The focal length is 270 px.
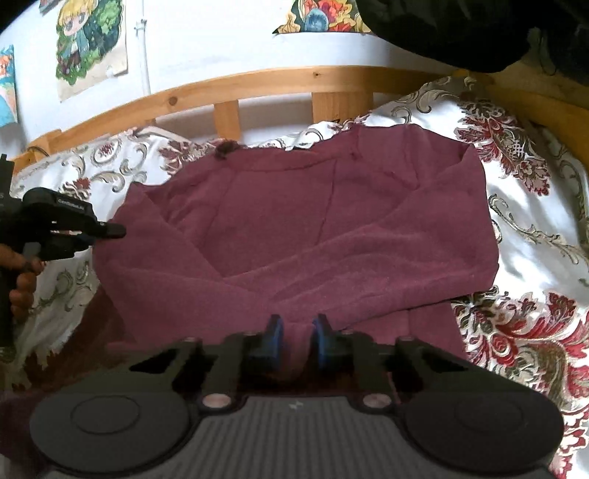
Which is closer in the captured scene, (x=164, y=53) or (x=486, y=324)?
(x=486, y=324)

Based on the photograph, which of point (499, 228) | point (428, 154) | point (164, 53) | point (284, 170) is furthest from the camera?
point (164, 53)

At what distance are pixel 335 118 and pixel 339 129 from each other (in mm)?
65

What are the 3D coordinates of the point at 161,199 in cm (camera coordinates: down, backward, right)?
(-7.4, -33.8, -18.8)

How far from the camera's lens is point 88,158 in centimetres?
40.5

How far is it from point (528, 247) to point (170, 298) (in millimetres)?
322

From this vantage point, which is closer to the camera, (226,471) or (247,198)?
(226,471)

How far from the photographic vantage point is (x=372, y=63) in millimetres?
478

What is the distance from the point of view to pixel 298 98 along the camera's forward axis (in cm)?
48.6

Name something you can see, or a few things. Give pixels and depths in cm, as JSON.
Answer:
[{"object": "maroon sweater", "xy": [313, 236], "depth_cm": 26.8}, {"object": "floral bedspread", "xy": [530, 228], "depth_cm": 21.3}, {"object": "wooden bed rail", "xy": [257, 84], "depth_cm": 45.4}]

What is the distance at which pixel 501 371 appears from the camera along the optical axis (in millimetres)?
139

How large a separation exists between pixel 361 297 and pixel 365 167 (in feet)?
0.602

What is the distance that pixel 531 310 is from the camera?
0.143 meters

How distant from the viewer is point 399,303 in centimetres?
18.7

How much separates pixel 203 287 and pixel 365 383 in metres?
0.167

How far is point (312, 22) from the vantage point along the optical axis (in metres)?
0.432

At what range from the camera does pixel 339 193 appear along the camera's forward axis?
0.989 ft

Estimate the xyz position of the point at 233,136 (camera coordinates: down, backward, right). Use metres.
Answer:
(-0.236, -0.512, -0.133)
